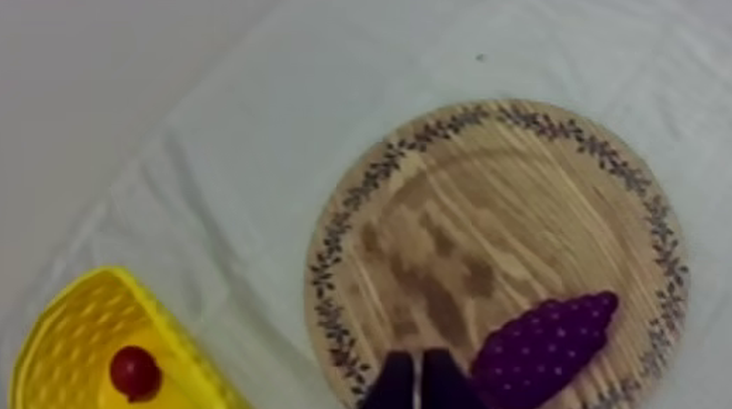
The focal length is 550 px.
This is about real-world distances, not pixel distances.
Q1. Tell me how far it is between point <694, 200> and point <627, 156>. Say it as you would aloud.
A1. Seven centimetres

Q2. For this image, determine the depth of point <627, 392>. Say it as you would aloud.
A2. Thirty-six centimetres

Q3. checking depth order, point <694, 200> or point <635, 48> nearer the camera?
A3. Point <694, 200>

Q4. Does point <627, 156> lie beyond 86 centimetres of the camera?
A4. No

